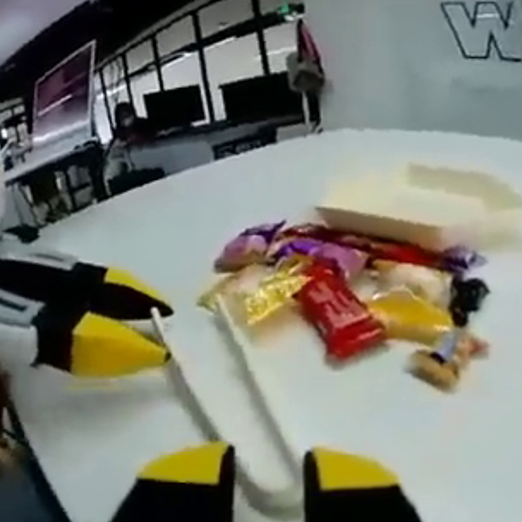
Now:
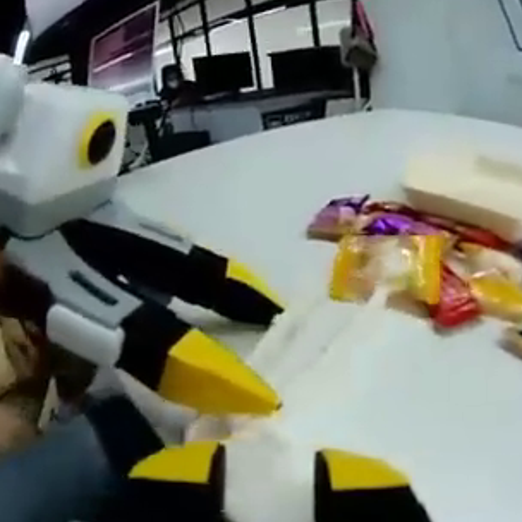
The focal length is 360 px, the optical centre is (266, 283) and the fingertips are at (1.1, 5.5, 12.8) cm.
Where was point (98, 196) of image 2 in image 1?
out of view
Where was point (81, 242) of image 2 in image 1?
out of view
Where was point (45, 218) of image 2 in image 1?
out of view
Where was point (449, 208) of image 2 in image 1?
[364, 224]
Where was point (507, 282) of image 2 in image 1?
[419, 300]
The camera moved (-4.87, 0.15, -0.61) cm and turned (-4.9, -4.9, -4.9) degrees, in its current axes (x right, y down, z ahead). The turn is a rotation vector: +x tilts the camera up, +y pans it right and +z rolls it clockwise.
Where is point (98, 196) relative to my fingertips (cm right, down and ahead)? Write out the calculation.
Same point in image 1: out of view, so can't triangulate
Estimated depth ≈ 16.9 cm
Right of the camera ≈ -8.7 cm
Down from the camera ≈ -4.5 cm
Offset = (right, down, depth) − fingertips = (-8.7, -4.5, 16.9) − (1.1, 5.5, 12.8) = (-9.8, -10.0, 4.1) cm
Between the fingers? no
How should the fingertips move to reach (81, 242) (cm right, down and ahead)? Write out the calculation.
Same point in image 1: out of view, so can't triangulate
Estimated depth ≈ 17.1 cm
Right of the camera ≈ -9.7 cm
Down from the camera ≈ -2.1 cm
Offset = (right, down, depth) − fingertips = (-9.7, -2.1, 17.1) − (1.1, 5.5, 12.8) = (-10.8, -7.6, 4.3) cm
Between the fingers? no
